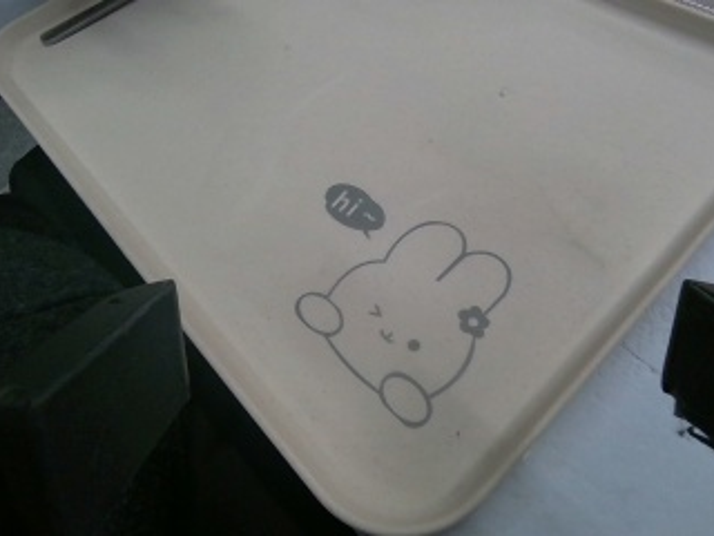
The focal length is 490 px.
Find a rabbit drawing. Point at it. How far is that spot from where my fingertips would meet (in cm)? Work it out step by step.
Where the fingertips would meet: pixel (416, 295), depth: about 11.2 cm
Rabbit drawing: pixel (404, 320), depth: about 18.3 cm
Forward = object depth - fingertip depth = 18.3 - 11.2 = 7.1 cm
Right of the fingertips: about 0.1 cm
Down from the fingertips: about 1.3 cm
Straight-line distance = sqrt(forward^2 + right^2 + down^2) = sqrt(7.1^2 + 0.1^2 + 1.3^2) = 7.2 cm
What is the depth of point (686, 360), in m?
0.087
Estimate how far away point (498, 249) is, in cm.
19.3
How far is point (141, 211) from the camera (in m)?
0.226
